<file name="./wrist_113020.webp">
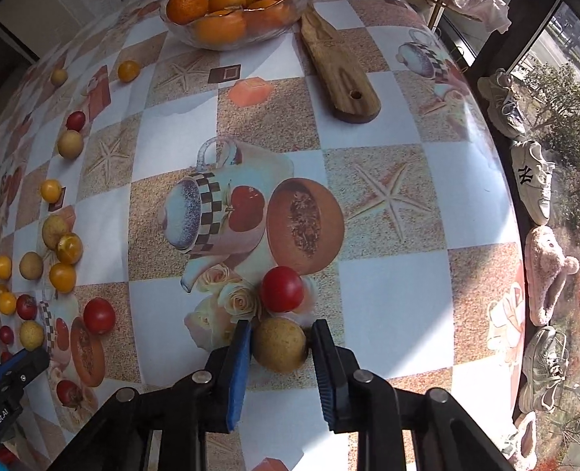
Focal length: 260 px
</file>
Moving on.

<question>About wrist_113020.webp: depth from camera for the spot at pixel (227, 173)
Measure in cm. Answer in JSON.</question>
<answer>{"result_cm": 14.7}</answer>
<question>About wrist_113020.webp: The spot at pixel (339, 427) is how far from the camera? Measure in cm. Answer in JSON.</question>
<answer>{"result_cm": 5.8}</answer>
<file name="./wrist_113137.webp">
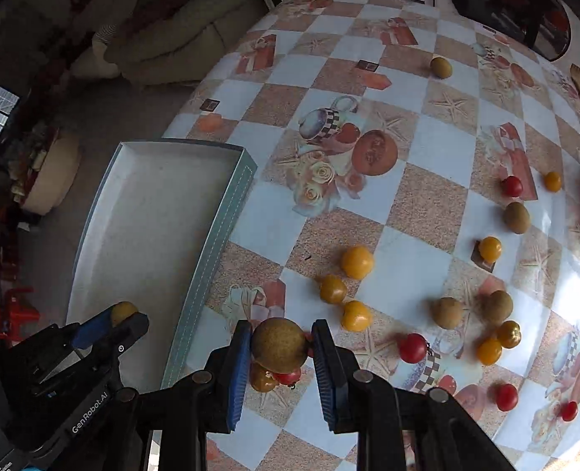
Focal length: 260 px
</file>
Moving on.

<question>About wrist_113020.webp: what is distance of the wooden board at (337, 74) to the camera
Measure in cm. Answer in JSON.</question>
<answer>{"result_cm": 14.9}</answer>
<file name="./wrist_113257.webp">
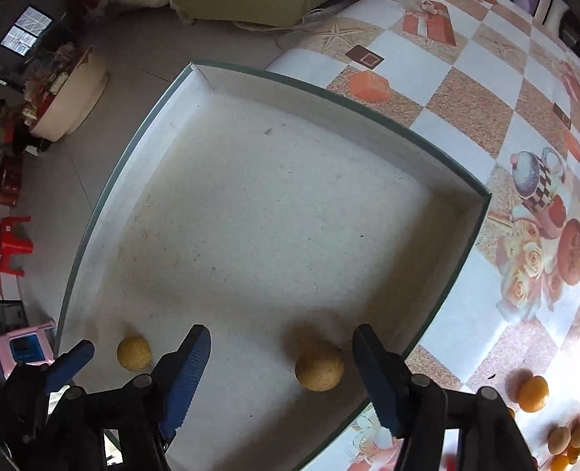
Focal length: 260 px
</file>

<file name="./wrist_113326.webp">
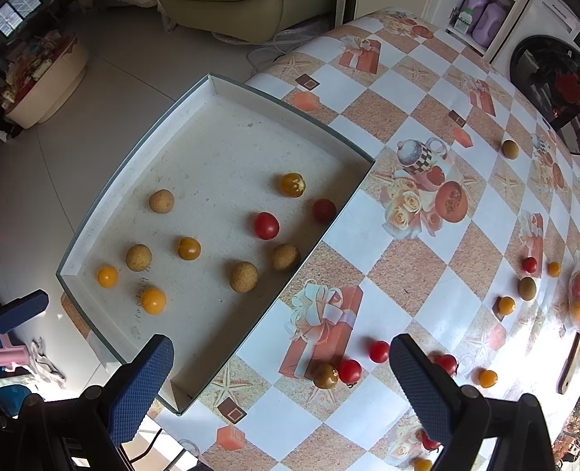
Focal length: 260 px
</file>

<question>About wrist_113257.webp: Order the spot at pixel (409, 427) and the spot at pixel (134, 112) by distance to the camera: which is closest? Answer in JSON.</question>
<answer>{"result": "spot at pixel (409, 427)"}</answer>
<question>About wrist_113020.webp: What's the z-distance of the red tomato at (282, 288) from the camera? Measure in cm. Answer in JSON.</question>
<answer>{"result_cm": 11.5}</answer>
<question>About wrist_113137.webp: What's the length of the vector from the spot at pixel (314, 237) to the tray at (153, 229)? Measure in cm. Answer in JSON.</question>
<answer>{"result_cm": 18.4}</answer>
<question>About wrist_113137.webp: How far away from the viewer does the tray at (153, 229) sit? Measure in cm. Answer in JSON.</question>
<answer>{"result_cm": 26.8}</answer>
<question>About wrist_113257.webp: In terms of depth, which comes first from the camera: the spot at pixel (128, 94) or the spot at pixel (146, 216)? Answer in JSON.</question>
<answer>{"result": "spot at pixel (146, 216)"}</answer>
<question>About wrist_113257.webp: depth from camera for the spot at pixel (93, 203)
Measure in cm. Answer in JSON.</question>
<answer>{"result_cm": 104.3}</answer>
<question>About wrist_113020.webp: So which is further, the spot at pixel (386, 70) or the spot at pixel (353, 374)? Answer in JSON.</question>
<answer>{"result": "spot at pixel (386, 70)"}</answer>
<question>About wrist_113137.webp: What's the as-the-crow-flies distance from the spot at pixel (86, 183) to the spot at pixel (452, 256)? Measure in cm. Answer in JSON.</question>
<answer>{"result_cm": 198.4}</answer>
